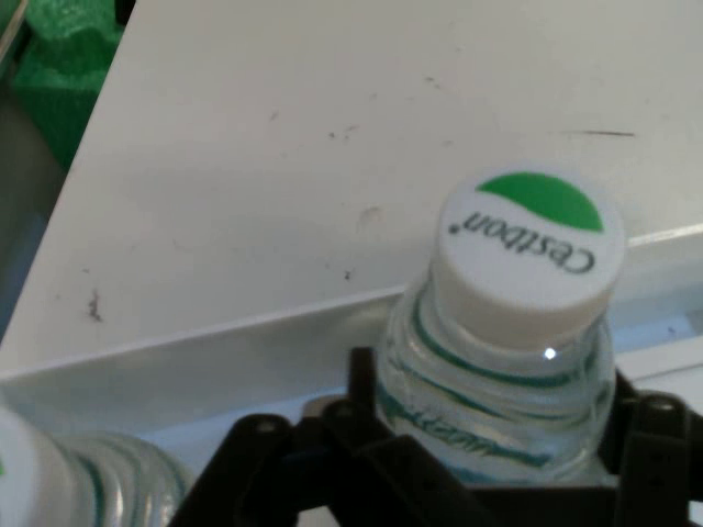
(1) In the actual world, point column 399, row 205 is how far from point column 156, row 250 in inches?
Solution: ~5.1 inches
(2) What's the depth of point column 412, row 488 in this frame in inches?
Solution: ~4.0 inches
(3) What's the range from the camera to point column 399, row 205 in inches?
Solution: ~13.9 inches
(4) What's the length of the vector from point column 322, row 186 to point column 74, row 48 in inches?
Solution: ~11.5 inches
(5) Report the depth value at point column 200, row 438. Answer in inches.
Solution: ~11.2 inches
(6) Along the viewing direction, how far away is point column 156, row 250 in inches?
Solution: ~13.5 inches
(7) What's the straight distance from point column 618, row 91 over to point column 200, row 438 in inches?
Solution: ~11.9 inches
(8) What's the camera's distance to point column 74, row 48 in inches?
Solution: ~20.9 inches
